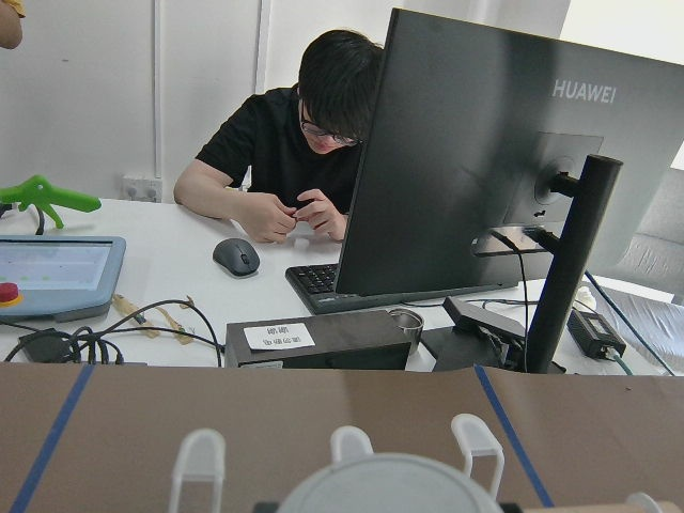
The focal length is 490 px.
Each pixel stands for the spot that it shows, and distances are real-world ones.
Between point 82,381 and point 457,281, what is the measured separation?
1.473 feet

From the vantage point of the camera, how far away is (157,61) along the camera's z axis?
81.45 inches

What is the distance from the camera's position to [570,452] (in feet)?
1.510

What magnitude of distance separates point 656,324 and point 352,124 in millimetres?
1256

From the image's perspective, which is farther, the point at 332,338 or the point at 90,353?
the point at 332,338

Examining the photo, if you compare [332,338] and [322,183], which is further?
[322,183]

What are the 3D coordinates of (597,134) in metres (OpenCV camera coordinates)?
(0.319, -0.152, 0.619)

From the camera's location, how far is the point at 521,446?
459 millimetres

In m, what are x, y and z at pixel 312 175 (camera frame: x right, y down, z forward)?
(-0.076, -0.195, 1.220)

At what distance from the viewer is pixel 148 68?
2.083 m

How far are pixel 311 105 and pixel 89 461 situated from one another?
801mm

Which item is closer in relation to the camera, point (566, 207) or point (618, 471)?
point (618, 471)

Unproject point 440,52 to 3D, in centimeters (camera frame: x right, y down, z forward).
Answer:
(9.5, -19.8, 48.3)

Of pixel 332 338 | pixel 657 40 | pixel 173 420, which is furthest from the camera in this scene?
pixel 657 40

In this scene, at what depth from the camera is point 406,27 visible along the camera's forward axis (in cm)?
45.8

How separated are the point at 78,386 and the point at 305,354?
9.59 inches

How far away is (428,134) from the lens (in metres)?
0.521

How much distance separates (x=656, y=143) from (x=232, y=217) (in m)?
0.749

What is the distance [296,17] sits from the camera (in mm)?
2095

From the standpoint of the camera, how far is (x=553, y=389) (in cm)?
54.0

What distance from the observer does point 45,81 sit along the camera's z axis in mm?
2048

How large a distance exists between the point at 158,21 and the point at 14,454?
203.5 centimetres

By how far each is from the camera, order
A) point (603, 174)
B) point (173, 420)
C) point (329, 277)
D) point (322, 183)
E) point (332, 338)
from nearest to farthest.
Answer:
point (173, 420) < point (603, 174) < point (332, 338) < point (329, 277) < point (322, 183)
